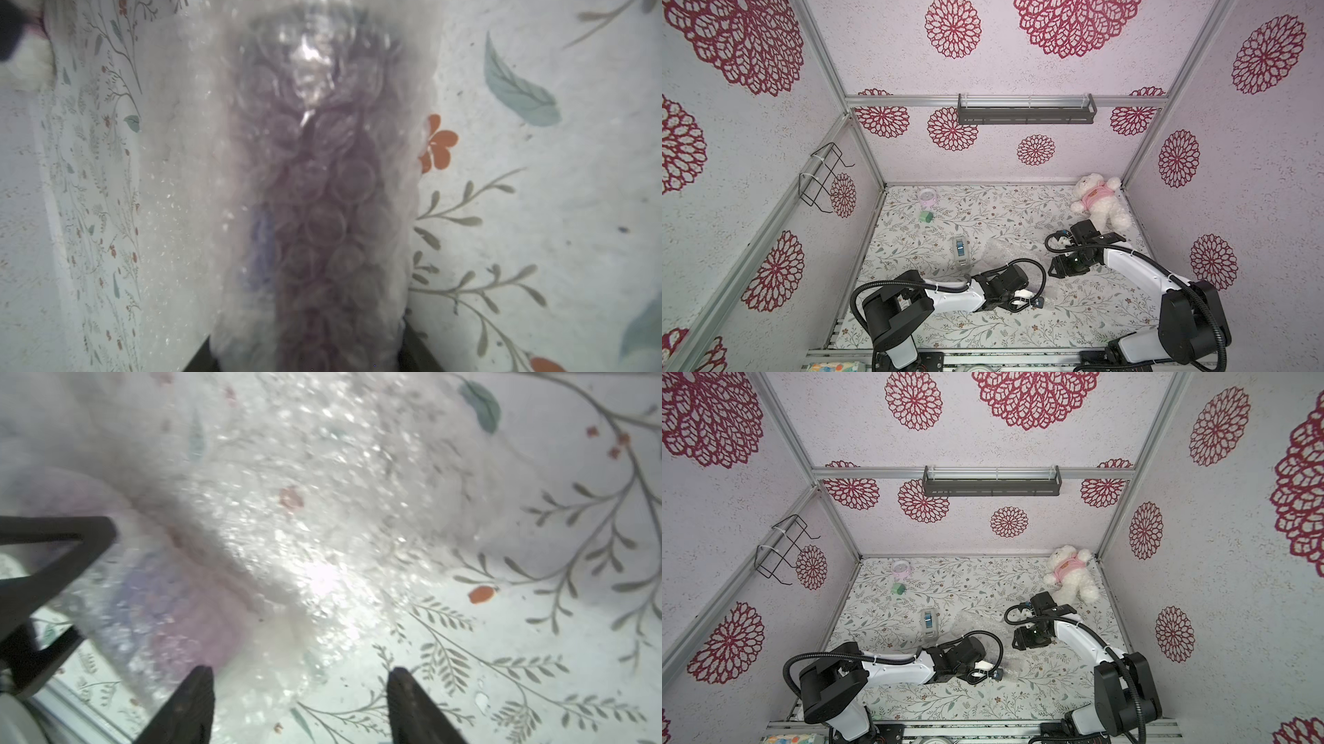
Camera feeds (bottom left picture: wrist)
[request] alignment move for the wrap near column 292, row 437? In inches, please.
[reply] left 0.2, up 2.0
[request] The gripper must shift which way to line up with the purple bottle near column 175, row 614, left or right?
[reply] left
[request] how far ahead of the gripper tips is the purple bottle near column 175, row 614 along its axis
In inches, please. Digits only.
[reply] 2.0
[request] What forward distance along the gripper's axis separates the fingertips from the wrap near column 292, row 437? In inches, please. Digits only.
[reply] 3.7
